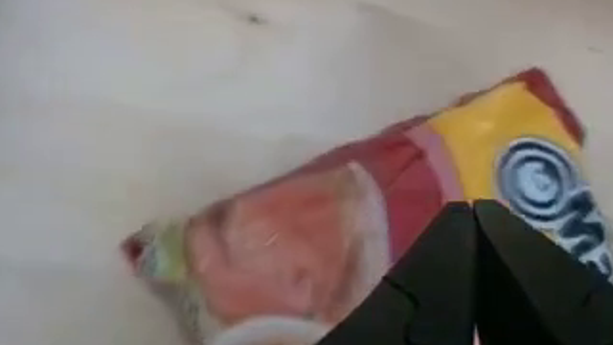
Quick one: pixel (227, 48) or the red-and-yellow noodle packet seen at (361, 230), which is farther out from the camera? pixel (227, 48)
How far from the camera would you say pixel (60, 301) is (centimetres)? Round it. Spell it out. seventeen centimetres
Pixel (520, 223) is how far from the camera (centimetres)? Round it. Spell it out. nine centimetres
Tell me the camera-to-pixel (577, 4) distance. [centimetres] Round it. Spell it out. nineteen centimetres
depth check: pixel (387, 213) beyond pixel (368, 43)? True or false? false
